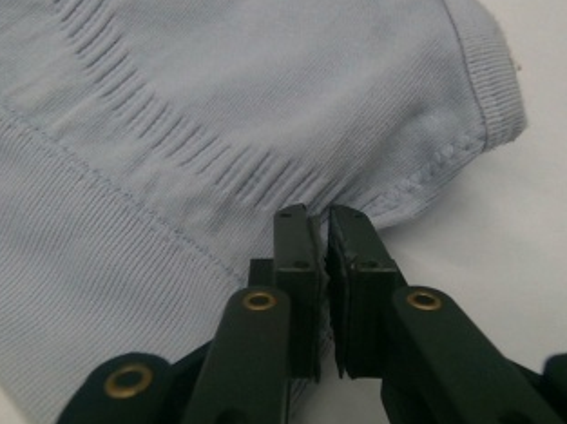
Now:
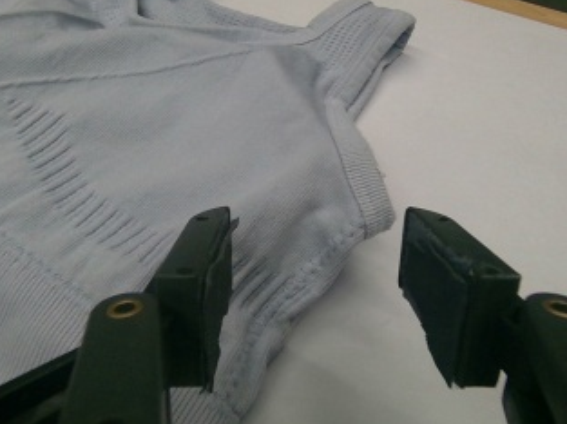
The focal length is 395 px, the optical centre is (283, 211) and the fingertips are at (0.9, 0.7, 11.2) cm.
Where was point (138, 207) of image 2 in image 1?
[206, 112]
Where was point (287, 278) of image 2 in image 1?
[376, 195]
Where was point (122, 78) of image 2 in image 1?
out of view
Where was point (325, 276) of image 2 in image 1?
[425, 196]
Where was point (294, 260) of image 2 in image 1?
[388, 175]
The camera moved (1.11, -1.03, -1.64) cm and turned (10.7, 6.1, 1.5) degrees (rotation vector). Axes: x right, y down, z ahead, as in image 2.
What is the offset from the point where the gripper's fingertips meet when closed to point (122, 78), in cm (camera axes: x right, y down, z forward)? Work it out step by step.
In image 1: out of view, so can't triangulate
Depth by eye ≈ 21.9 cm
Right of the camera = (x − centre x) × depth ÷ focal length = (122 − 283) × 21.9 ÷ 395 = -8.9 cm
Down from the camera = (y − centre y) × depth ÷ focal length = (78 − 211) × 21.9 ÷ 395 = -7.4 cm
Offset = (right, down, depth) − fingertips = (-8.9, -7.4, 21.9) − (0.9, 0.7, 11.2) = (-9.8, -8.1, 10.7) cm
If I closed now, would that point be between the fingertips? no
